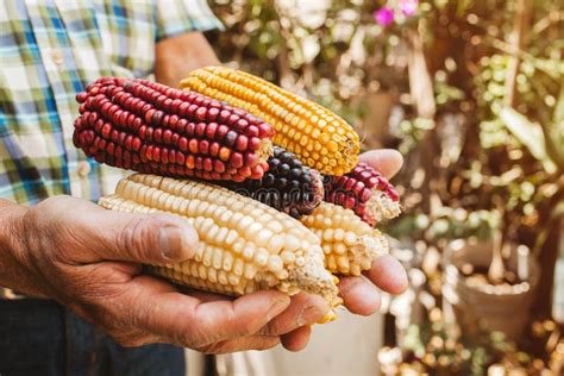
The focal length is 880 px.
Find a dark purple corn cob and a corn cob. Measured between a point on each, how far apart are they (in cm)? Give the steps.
Dark purple corn cob: pixel (170, 132), depth ≈ 58.1 cm
Corn cob: pixel (231, 238), depth ≈ 54.7 cm
Difference across the image ≈ 8.0 cm
Depth difference = 58.1 − 54.7 = 3.4 cm
Straight-line distance = √(difference across the image² + depth difference²) = √(8.0² + 3.4²) = 8.7 cm
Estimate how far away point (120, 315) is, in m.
0.571
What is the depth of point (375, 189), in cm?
62.9
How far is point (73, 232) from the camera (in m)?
0.545
